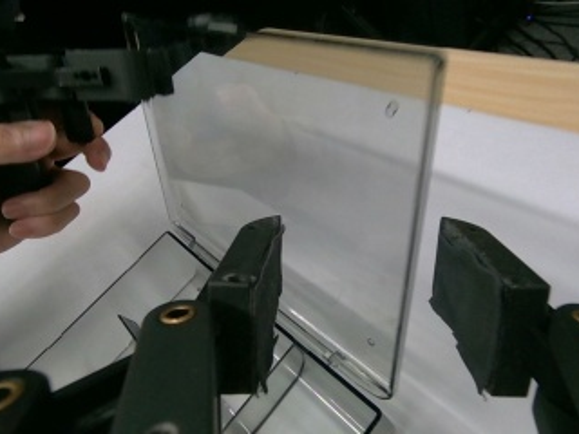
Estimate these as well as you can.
The image puts the spot at pixel (576, 80) at a depth of 28 cm.
From the lens, the spot at pixel (550, 221) is about 21 cm away.
Checking the spot at pixel (219, 286) against the spot at pixel (62, 270), the farther from the camera turns out to be the spot at pixel (62, 270).
The range from the camera to the spot at pixel (493, 330) is 7 cm.
The camera is separated from the spot at pixel (241, 333) by 8 cm.
